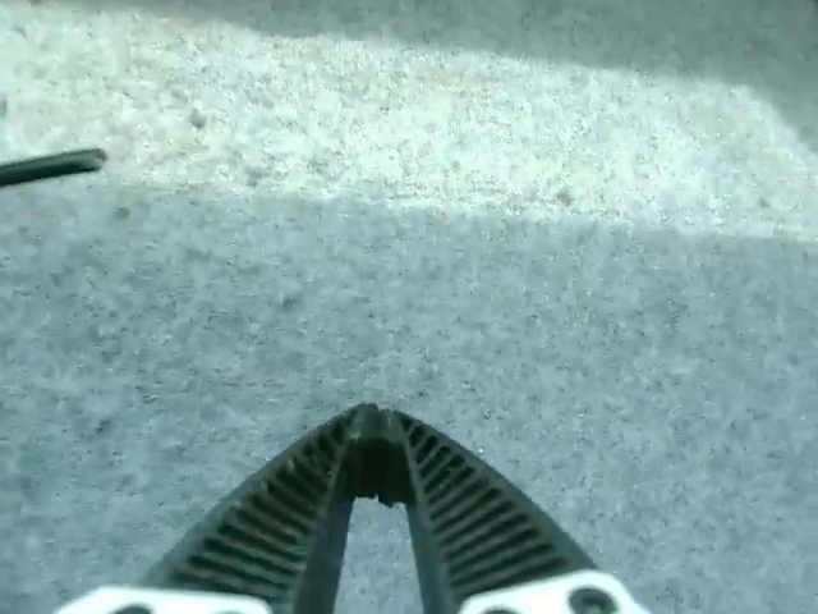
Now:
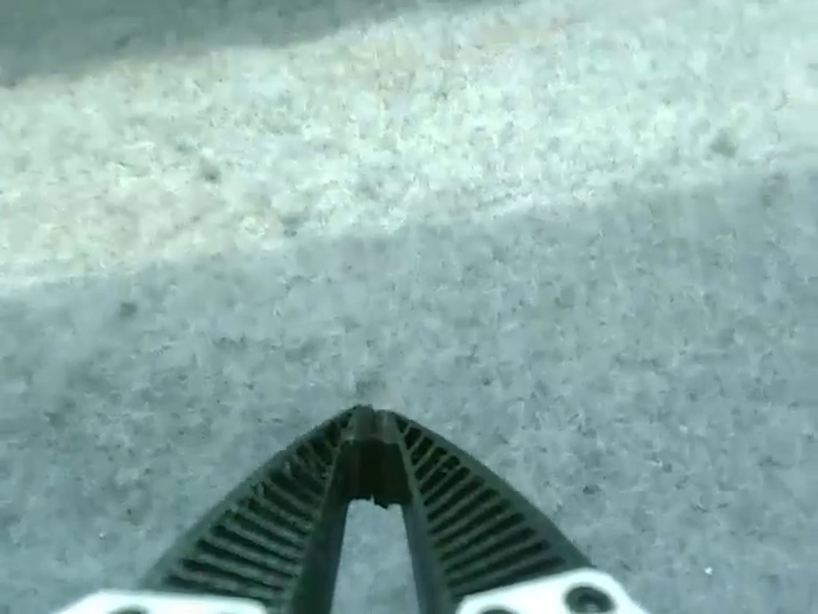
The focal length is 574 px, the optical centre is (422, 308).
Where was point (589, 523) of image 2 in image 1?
[420, 418]
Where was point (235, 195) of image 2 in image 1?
[215, 143]
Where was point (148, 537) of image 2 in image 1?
[116, 376]
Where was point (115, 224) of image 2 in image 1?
[115, 142]
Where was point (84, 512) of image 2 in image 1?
[68, 350]
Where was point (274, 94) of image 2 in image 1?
[258, 72]
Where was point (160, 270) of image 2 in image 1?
[149, 188]
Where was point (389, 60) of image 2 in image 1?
[351, 70]
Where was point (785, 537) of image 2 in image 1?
[534, 447]
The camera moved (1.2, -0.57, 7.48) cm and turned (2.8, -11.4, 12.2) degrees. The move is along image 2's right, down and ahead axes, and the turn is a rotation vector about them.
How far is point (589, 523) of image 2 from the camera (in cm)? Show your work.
In image 1: (420, 418)
Lens distortion: small
Corrected for the turn = (420, 418) rotated by (-2.8, 11.4, -12.2) degrees = (563, 436)
Disparity in y = 436 - 523 = -87 px
Pixels from centre = 436 - 308 = 128 px
Depth = (focal length · move down - pixels from centre · move ahead) / disparity = (574 · (-0.57) - 128 · 7.48) / (-87) = (-327.18 - 957.44) / (-87) = -1284.62 / (-87) = 14.8 cm
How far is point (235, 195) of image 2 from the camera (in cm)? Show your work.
In image 1: (215, 143)
Lens distortion: small
Corrected for the turn = (215, 143) rotated by (-2.8, 11.4, -12.2) degrees = (313, 213)
Disparity in x = 313 - 235 = 78 px
Pixels from centre = 313 - 422 = -109 px
Depth = (focal length · move right - pixels from centre · move ahead) / disparity = (574 · 1.2 - (-109) · 7.48) / 78 = (688.8 - (-815.32)) / 78 = 1504.12 / 78 = 19.3 cm
